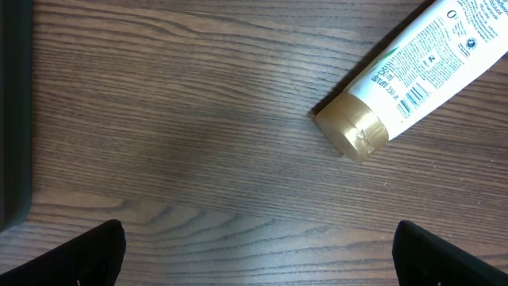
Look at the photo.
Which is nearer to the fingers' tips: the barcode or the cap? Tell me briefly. Out of the barcode and the cap, the TCP is closer to the cap.
